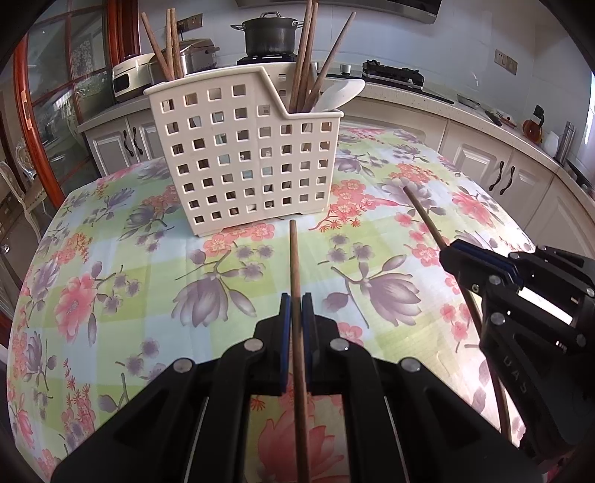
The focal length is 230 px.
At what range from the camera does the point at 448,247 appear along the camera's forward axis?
12.6 cm

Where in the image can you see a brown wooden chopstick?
(294, 256)

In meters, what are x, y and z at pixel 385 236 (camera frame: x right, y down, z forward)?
(0.090, -0.009, 0.222)

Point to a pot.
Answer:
[269, 33]

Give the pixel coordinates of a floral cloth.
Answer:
[111, 260]

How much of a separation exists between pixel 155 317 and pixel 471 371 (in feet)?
0.857

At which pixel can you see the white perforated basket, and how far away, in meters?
(245, 159), 0.173 meters

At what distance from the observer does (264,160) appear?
6.95 inches

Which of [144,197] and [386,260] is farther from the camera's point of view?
[144,197]

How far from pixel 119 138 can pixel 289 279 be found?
1.022 metres

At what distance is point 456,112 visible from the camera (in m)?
0.441

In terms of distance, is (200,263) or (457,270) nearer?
(457,270)

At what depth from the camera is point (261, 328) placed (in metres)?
0.091

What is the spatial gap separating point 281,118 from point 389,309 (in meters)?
0.170

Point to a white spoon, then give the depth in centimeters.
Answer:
(340, 94), 16.6 centimeters

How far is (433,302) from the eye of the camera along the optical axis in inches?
6.65

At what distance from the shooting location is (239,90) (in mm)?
130

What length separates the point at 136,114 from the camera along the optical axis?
60.3 cm

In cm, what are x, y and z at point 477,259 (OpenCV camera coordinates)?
(10.6, 0.9, 10.4)

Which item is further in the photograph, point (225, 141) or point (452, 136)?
point (452, 136)

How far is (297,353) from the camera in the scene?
0.115 m

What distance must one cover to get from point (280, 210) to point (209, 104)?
0.121m
